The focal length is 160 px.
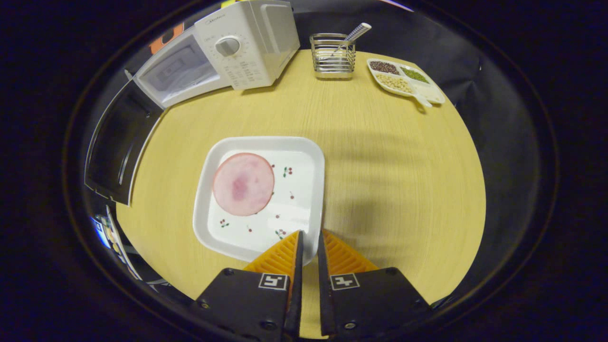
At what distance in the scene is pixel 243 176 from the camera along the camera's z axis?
0.559 ft

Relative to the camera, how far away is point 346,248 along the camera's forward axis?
107mm

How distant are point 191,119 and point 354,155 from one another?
1.100ft

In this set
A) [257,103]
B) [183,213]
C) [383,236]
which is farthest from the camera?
[257,103]

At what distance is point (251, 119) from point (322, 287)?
0.25m

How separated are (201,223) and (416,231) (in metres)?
0.26

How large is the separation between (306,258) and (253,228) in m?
0.07

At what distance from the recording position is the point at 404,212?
0.14m

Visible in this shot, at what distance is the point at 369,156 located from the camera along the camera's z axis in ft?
0.56

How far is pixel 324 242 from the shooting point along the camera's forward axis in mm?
118

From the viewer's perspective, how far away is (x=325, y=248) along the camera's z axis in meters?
0.11

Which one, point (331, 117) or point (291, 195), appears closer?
point (291, 195)

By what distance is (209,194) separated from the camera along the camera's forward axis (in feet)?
0.55

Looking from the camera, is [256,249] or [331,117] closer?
[256,249]

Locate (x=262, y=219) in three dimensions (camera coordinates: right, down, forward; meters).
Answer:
(-0.046, 0.055, 0.155)

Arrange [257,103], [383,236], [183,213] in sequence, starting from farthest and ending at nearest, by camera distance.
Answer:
[257,103] > [183,213] > [383,236]

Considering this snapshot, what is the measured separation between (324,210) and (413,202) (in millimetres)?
108

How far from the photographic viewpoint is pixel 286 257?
0.329ft

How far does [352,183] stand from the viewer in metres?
0.16

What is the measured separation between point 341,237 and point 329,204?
0.04 m

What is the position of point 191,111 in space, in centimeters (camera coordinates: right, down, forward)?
(-27.1, -17.0, 25.4)

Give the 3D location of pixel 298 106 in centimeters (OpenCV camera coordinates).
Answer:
(-1.1, -11.8, 21.0)

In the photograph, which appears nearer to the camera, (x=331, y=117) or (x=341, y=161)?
(x=341, y=161)
